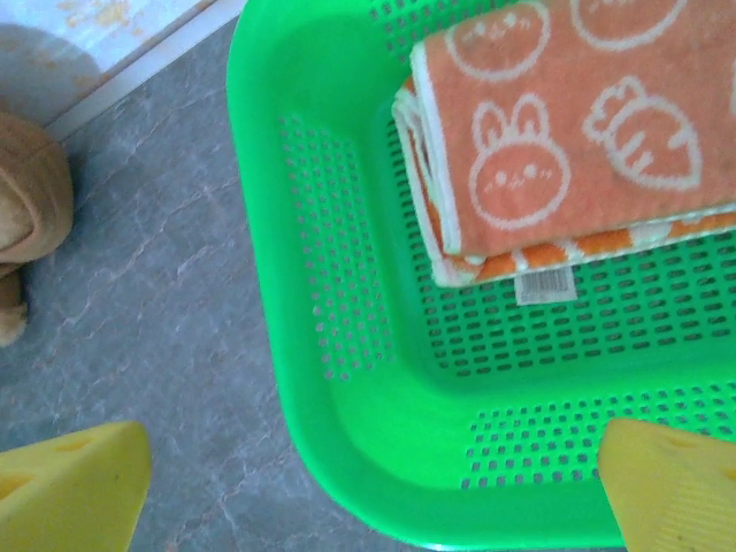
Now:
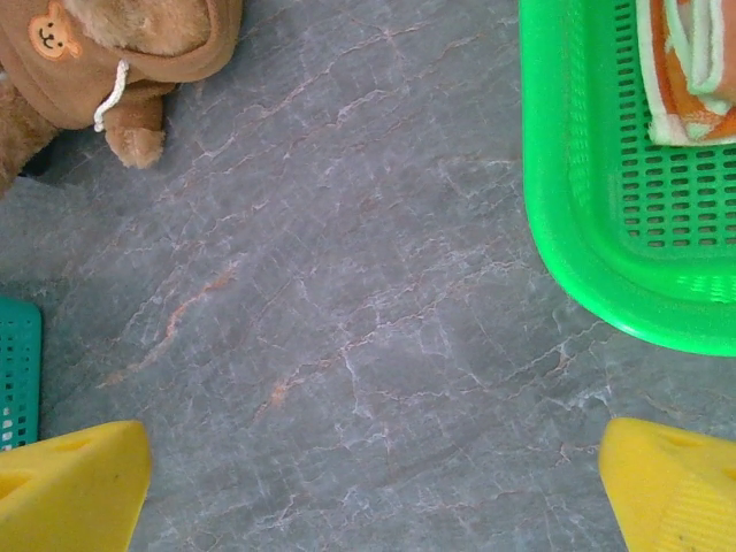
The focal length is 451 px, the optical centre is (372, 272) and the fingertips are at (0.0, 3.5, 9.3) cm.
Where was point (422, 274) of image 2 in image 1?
[275, 420]
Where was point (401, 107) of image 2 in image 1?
[231, 260]
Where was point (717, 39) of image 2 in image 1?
[448, 209]
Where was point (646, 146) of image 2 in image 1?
[436, 287]
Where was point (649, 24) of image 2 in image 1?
[415, 172]
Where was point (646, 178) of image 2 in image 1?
[444, 313]
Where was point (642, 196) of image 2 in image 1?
[443, 330]
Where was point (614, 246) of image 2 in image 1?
[428, 382]
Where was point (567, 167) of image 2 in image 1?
[328, 371]
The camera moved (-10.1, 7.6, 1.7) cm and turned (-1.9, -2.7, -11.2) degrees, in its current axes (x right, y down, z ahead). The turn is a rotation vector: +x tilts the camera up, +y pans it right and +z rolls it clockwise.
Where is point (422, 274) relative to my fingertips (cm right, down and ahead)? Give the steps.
In image 1: (275, 420)
Lens distortion: small
With the camera's turn undone = (275, 420) rotated by (1.9, 2.7, 11.2) degrees = (273, 383)
Parallax in x = 273 - 422 = -149 px
Pixels from centre = 273 - 372 = -99 px
Depth = (focal length * move right - pixels from centre * move ahead) / parallax = (451 * (-10.1) - (-99) * 1.7) / (-149) = (-4555.1 - (-168.3)) / (-149) = -4386.8 / (-149) = 29.4 cm
Right of the camera = (x - centre x) * depth / focal length = (422 - 372) * 29.4 / 451 = 3.3 cm
Down from the camera = (y - centre y) * depth / focal length = (274 - 272) * 29.4 / 451 = 0.1 cm
From the fingertips = (right, down, depth) - fingertips = (3.3, 0.1, 29.4) - (0.0, 3.5, 9.3) = (3.3, -3.4, 20.1) cm
Between the fingers? no
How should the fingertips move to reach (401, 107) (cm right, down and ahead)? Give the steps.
In image 1: (231, 260)
Lens distortion: small
With the camera's turn undone = (231, 260) rotated by (1.9, 2.7, 11.2) degrees = (260, 221)
Parallax in x = 260 - 401 = -141 px
Pixels from centre = 260 - 372 = -112 px
Depth = (focal length * move right - pixels from centre * move ahead) / parallax = (451 * (-10.1) - (-112) * 1.7) / (-141) = (-4555.1 - (-190.4)) / (-141) = -4364.7 / (-141) = 31.0 cm
Right of the camera = (x - centre x) * depth / focal length = (401 - 372) * 31.0 / 451 = 2.0 cm
Down from the camera = (y - centre y) * depth / focal length = (107 - 272) * 31.0 / 451 = -11.3 cm
From the fingertips = (right, down, depth) - fingertips = (2.0, -11.3, 31.0) - (0.0, 3.5, 9.3) = (2.0, -14.8, 21.7) cm
Between the fingers? no
